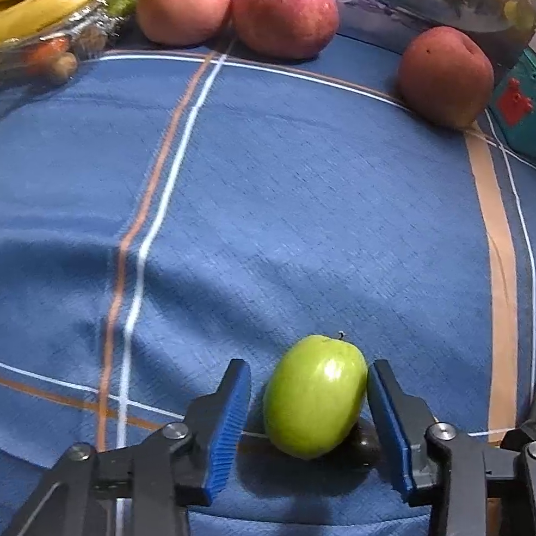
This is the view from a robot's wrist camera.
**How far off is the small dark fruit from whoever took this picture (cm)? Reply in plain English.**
The small dark fruit sits about 12.4cm away.

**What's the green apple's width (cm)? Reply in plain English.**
Around 3.8cm, I'd say.

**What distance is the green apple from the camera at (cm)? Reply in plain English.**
The camera is 11.3cm from the green apple.

